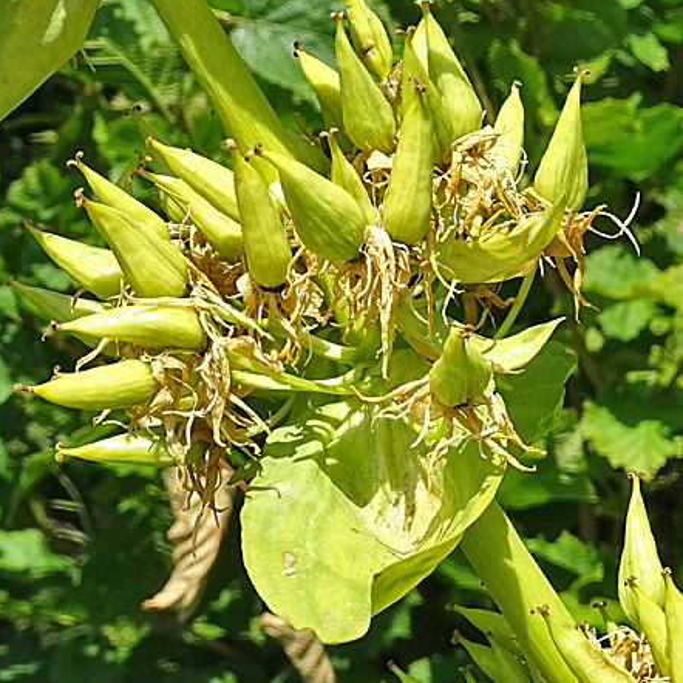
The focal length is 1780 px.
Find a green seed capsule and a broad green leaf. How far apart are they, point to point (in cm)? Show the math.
Green seed capsule: at (411, 173), depth ~ 38.9 cm
Broad green leaf: at (354, 515), depth ~ 41.5 cm
Offset across the image ~ 7.9 cm
Depth offset = 41.5 - 38.9 = 2.6 cm
Total distance = sqrt(offset across the image**2 + depth offset**2) = sqrt(7.9**2 + 2.6**2) = 8.3 cm
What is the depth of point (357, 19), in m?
0.43
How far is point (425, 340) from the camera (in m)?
0.42
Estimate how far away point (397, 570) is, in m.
0.39
